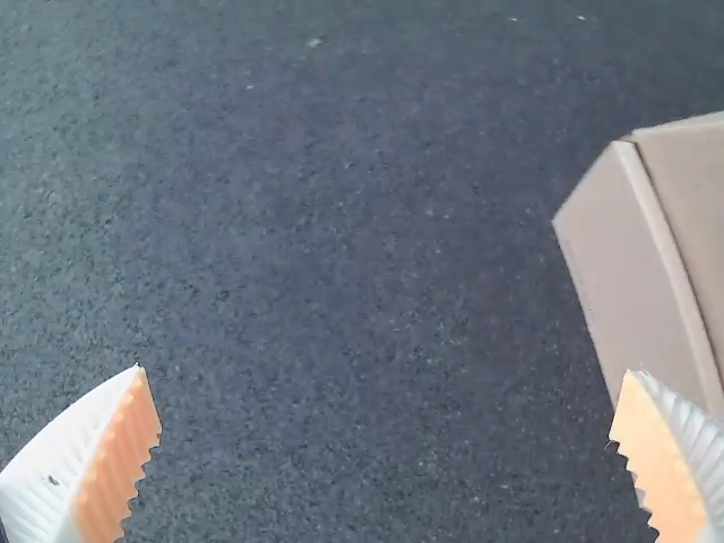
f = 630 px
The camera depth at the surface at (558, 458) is 0.23 m.
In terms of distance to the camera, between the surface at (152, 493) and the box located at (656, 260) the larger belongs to the surface at (152, 493).
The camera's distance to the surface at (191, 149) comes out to 0.26 m.
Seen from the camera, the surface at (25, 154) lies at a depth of 0.26 m.
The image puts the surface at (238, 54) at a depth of 0.26 m.
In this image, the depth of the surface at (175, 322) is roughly 0.24 m.
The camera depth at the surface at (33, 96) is 0.26 m.
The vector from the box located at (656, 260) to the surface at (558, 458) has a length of 0.10 m.
